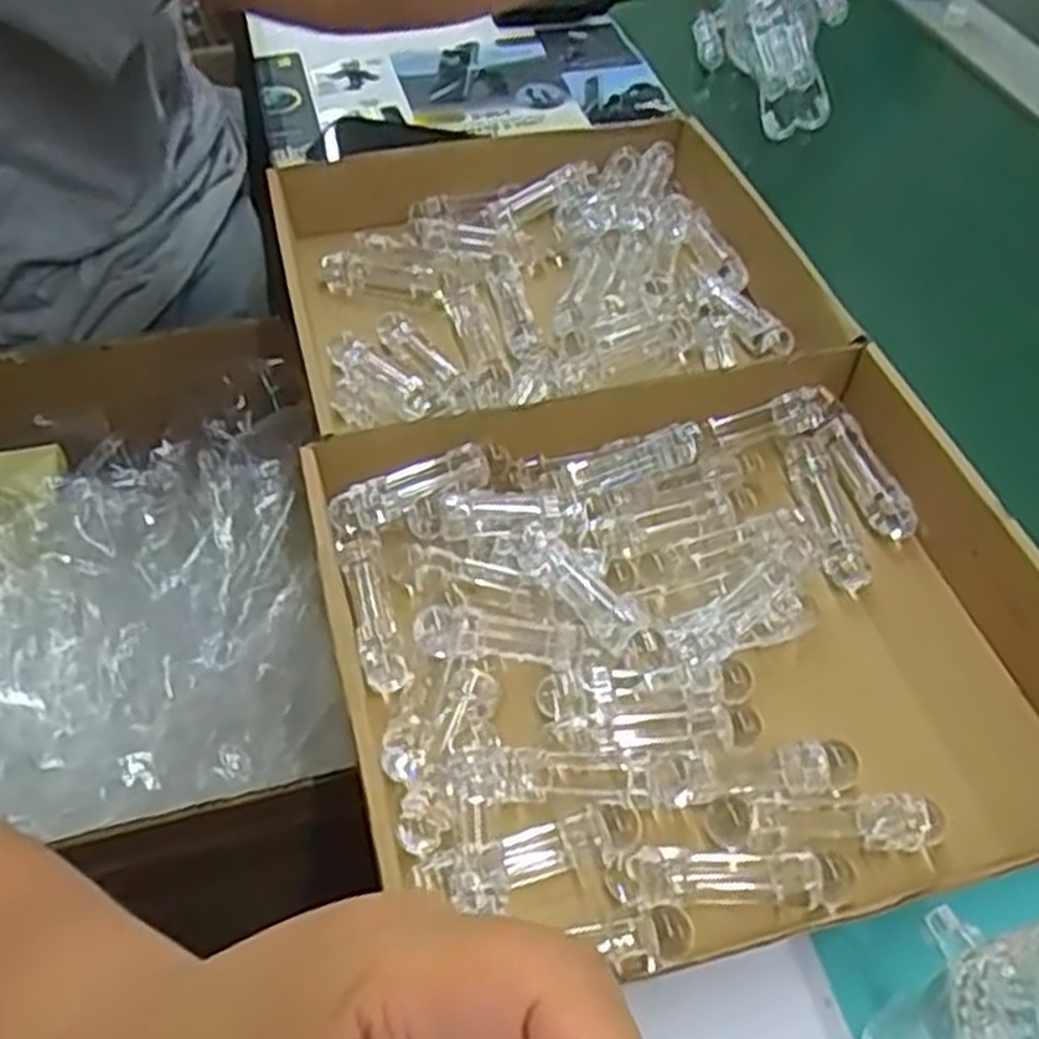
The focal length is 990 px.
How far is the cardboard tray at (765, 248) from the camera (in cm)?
64.0
